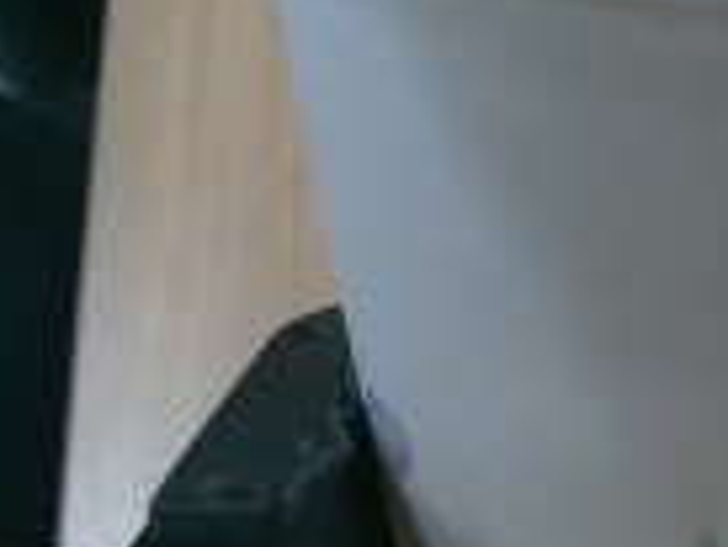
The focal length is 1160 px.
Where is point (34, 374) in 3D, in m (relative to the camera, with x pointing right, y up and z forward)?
(-0.067, -0.022, 0.262)

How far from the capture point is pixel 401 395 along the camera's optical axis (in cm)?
7.0

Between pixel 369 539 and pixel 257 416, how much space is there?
1.2cm

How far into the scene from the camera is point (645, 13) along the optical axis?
0.042 meters

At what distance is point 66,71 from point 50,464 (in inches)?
11.16

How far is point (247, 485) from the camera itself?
7.4cm

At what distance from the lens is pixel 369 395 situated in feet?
0.250

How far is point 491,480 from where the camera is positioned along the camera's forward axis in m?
0.066

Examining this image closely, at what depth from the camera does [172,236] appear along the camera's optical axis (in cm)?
21.9

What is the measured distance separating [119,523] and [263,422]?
0.386ft

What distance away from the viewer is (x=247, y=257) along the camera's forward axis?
21.4 cm

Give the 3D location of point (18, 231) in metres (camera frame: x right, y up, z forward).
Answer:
(-0.077, 0.009, 0.287)

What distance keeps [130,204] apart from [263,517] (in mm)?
160

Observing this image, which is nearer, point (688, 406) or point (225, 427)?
point (688, 406)

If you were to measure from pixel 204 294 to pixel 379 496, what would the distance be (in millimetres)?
129

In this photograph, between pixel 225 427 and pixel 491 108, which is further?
pixel 225 427

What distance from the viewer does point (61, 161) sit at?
0.298 metres

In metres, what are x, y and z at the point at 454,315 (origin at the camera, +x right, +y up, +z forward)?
(0.005, -0.002, 0.060)

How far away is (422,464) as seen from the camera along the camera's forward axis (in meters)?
0.072
